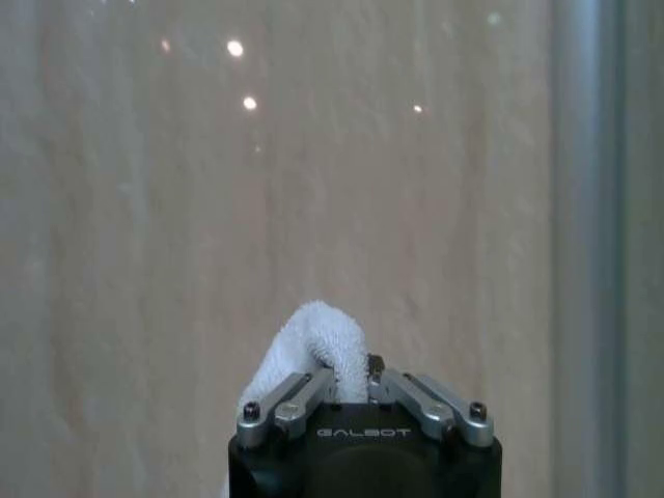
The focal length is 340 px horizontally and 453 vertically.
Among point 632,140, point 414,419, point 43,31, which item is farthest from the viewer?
point 632,140

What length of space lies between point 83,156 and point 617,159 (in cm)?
42.3

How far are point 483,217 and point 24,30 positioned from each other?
1.205ft

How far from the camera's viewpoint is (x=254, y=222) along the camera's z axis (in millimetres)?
264

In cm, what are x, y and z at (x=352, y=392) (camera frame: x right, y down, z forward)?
(0.8, 5.0, 16.1)

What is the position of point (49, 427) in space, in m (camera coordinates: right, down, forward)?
(-0.210, 0.095, 0.243)

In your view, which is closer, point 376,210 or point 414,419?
point 414,419

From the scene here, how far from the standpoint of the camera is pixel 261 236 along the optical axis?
0.265 metres

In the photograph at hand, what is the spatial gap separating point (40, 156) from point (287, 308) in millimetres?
196

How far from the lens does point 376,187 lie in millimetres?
279

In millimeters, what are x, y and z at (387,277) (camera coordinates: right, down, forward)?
(43, 15, 283)

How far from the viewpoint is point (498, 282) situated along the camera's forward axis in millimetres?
299

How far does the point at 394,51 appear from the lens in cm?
27.9

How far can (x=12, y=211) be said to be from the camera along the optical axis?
0.780ft

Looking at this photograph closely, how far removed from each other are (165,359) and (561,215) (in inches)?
13.66

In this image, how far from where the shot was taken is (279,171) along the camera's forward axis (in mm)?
266

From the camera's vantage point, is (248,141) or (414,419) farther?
(248,141)

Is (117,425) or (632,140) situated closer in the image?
(117,425)

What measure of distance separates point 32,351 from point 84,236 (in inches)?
2.81

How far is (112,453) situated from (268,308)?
14.1 centimetres

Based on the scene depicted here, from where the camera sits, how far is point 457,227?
11.49 inches

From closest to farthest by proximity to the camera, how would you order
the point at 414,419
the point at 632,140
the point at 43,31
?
the point at 414,419
the point at 43,31
the point at 632,140

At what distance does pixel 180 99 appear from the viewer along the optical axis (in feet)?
0.832
